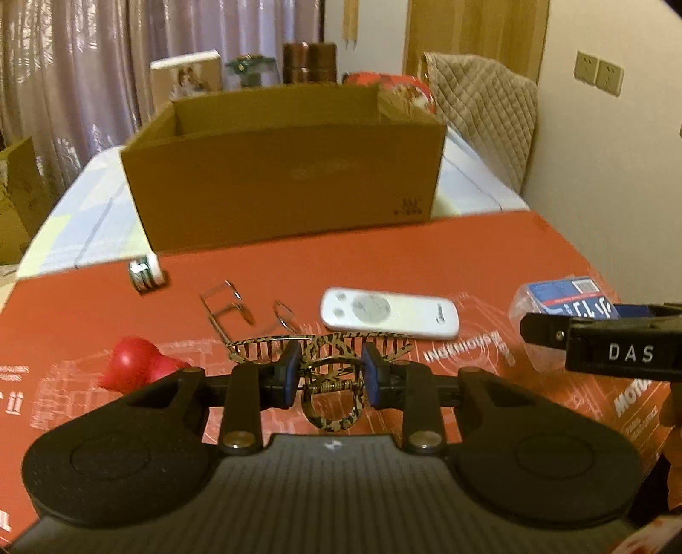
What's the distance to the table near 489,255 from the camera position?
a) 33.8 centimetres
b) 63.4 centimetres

a

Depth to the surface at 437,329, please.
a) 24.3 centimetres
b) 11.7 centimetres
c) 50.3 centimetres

a

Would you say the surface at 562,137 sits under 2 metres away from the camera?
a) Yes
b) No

a

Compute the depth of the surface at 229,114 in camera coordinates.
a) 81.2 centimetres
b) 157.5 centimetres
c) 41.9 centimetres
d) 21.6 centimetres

c

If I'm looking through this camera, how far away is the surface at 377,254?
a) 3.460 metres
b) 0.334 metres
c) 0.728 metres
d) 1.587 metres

b

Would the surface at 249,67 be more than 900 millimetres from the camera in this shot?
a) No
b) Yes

a

